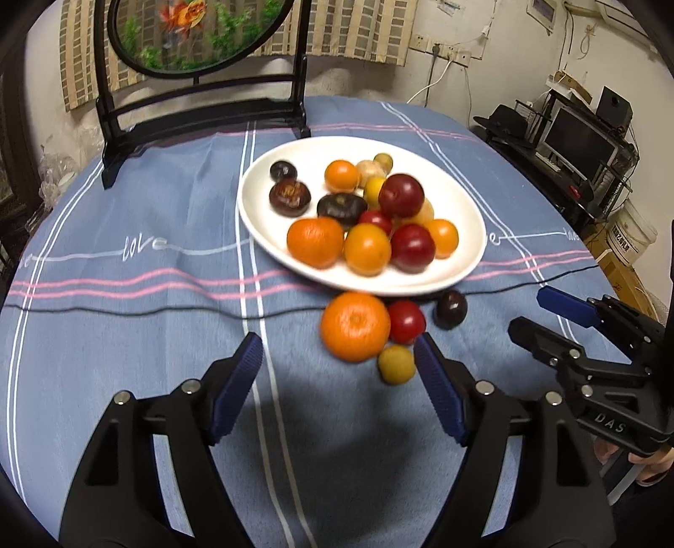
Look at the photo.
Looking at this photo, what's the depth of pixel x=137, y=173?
0.288 meters
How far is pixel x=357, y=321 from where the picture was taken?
0.154 meters
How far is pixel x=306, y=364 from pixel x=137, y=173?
0.372 meters
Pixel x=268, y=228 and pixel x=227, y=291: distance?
0.067 meters
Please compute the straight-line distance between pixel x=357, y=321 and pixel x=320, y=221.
0.079 meters
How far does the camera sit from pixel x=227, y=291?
0.193 meters
